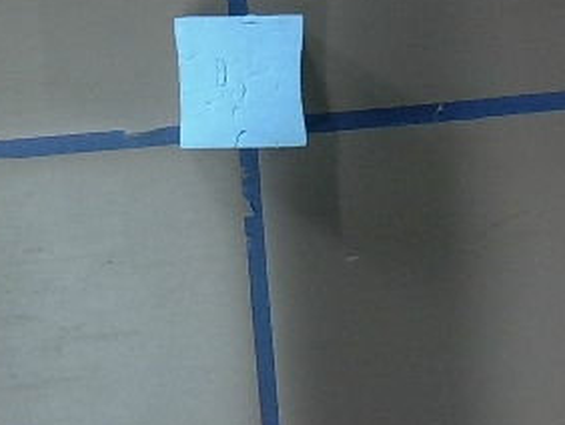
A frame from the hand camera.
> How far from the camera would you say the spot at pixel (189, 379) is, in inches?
Approximately 20.6 in.
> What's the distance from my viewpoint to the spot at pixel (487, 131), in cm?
Approximately 50.1 cm.
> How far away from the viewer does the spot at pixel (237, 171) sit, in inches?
Approximately 19.7 in.
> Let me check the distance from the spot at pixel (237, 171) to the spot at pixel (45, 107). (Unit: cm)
Approximately 10.7 cm.
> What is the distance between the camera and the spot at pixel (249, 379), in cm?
Approximately 52.6 cm.
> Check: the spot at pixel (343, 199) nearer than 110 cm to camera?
Yep.
